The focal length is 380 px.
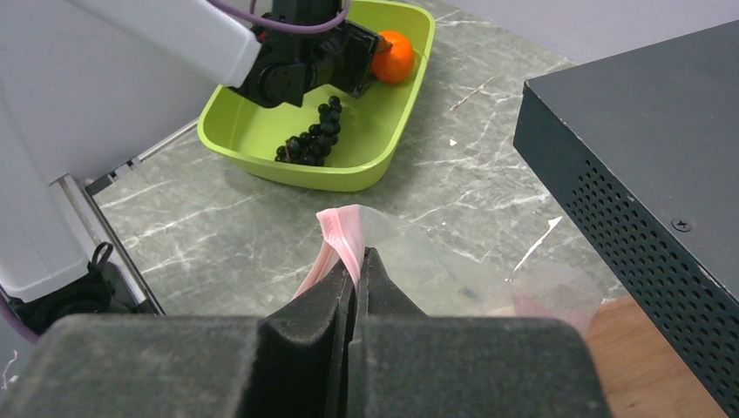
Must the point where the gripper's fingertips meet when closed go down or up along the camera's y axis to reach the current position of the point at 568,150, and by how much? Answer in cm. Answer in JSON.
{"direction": "up", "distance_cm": 4.5}

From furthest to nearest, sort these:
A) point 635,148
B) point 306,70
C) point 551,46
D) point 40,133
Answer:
point 551,46, point 40,133, point 306,70, point 635,148

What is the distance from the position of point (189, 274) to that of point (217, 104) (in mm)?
239

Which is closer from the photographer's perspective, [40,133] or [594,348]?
[594,348]

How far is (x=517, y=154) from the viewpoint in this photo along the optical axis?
532 millimetres

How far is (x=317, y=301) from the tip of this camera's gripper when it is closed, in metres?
0.060

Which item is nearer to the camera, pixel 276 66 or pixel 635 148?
pixel 635 148

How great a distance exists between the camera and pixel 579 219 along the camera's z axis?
0.183 meters

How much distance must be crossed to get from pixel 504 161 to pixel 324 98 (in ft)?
0.984

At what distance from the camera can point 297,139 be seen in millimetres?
530

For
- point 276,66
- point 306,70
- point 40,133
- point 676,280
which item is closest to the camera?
point 676,280

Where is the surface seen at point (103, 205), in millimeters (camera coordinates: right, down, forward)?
(-398, -2, 546)

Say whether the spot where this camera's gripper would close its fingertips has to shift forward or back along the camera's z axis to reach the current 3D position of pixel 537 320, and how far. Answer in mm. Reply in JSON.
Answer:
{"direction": "back", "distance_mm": 115}

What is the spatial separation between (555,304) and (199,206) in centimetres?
47.4

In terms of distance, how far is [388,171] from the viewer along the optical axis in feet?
1.756

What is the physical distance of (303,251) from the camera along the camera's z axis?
480 mm

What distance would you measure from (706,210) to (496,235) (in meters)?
0.338

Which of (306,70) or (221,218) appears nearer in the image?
(306,70)

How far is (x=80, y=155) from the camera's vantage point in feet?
1.885

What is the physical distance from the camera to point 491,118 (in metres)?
0.572

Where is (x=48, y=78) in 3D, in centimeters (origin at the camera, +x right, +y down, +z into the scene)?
(-43.1, -16.9, 49.2)

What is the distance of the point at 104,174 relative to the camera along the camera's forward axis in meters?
0.612

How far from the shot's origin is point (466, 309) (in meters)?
0.407

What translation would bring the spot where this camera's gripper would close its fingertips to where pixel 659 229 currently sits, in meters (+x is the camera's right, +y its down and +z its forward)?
(0.108, -0.011, -0.013)

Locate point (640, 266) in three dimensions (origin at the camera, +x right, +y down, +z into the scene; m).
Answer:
(0.106, 0.024, 0.150)

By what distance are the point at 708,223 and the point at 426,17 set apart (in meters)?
0.540

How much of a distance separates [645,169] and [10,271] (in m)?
0.418
